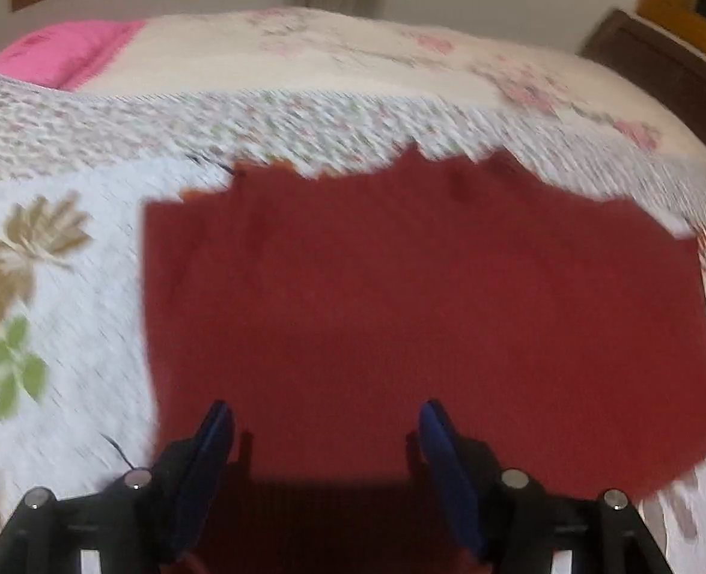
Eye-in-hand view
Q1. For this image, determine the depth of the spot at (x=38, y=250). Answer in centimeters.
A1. That's 18.4 centimeters.

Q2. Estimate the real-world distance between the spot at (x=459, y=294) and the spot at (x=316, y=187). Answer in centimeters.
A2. Roughly 12.9 centimeters.

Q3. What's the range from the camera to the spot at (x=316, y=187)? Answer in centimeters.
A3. That's 26.9 centimeters.

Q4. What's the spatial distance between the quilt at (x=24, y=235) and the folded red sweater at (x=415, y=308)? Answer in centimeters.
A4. Straight line: 28.3 centimeters.

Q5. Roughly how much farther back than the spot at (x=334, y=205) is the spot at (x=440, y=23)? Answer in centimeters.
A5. 111.7 centimeters.

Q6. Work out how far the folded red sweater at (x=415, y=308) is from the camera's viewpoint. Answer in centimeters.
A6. Roughly 22.2 centimeters from the viewpoint.

